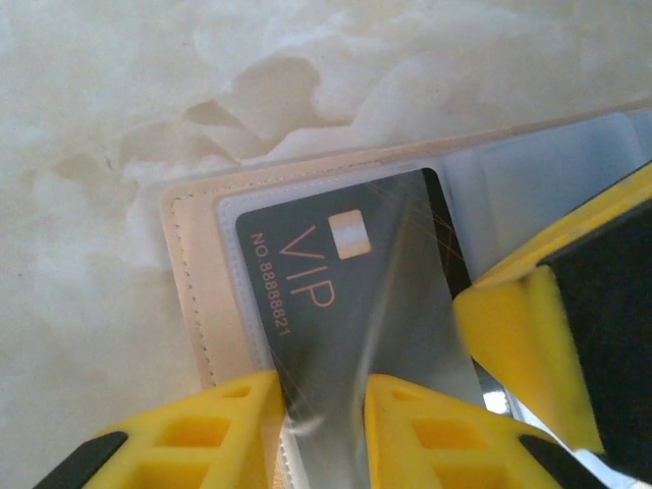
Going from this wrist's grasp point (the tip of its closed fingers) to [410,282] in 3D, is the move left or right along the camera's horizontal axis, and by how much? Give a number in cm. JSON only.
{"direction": "right", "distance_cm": 2.3}

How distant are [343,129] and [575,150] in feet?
0.24

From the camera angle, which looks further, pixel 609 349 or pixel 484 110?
pixel 484 110

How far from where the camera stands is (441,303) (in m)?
0.11

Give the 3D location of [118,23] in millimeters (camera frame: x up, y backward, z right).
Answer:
(63, -111, -56)

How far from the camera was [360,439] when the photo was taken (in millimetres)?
98

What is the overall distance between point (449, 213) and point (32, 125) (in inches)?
4.49

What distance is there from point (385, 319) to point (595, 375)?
0.156 feet

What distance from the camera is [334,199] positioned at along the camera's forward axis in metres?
0.11

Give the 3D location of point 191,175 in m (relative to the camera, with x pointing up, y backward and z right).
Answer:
(0.019, -0.107, -0.034)

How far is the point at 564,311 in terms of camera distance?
6.6 cm

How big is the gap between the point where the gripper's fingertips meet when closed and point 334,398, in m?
0.007

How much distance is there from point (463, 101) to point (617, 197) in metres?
0.06

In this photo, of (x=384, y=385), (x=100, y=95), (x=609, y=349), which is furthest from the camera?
(x=100, y=95)

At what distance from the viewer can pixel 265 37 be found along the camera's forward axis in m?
0.12

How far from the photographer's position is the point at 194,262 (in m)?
0.10

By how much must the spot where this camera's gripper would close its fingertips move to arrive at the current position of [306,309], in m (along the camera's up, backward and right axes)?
(0.019, -0.008, -0.004)

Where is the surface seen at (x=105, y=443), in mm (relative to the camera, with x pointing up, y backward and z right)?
(-30, -61, -33)

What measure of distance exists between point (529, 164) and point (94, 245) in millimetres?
125

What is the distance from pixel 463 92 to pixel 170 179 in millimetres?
92

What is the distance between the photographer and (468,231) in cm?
11.5

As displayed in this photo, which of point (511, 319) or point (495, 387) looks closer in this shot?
point (511, 319)

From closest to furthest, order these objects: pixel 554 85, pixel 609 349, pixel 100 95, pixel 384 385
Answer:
1. pixel 609 349
2. pixel 384 385
3. pixel 100 95
4. pixel 554 85

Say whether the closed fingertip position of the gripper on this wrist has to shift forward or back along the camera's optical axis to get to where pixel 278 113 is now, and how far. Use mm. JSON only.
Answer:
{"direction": "forward", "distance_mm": 20}

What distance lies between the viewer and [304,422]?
98 mm

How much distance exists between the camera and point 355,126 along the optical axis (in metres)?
0.12
